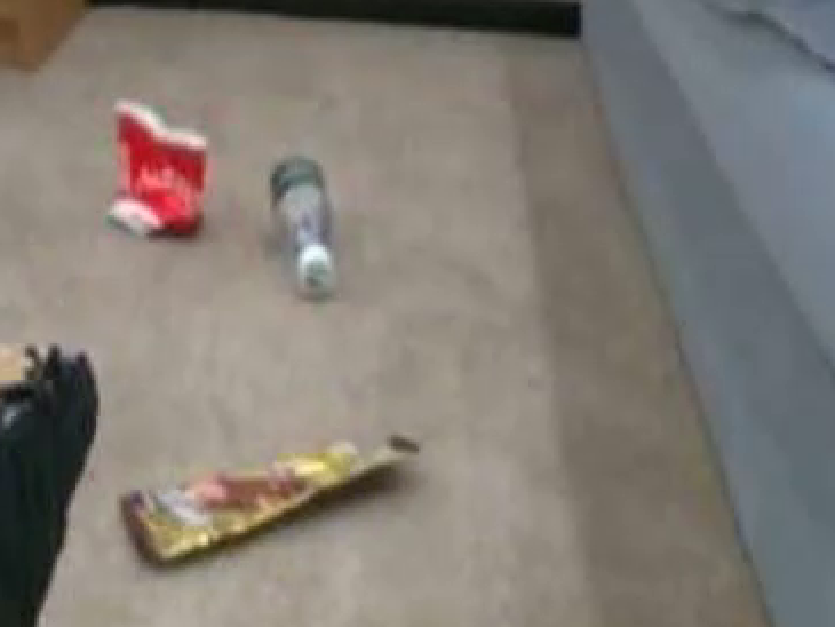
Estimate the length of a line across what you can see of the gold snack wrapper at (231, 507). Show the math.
Real size ≈ 20.4 cm
Endpoints: (131, 532), (391, 470)
Apparent size = √((391 - 131)² + (532 - 470)²) = 267 px
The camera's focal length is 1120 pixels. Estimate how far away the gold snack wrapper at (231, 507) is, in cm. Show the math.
Depth = focal length × real size / apparent size = 1120 × 20.4 / 267 = 85.6 cm
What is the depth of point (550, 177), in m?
1.384
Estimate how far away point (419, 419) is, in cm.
94.0
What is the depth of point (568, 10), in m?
1.885
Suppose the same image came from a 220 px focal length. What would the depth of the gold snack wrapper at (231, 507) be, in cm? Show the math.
Depth = focal length × real size / apparent size = 220 × 20.4 / 267 = 16.8 cm
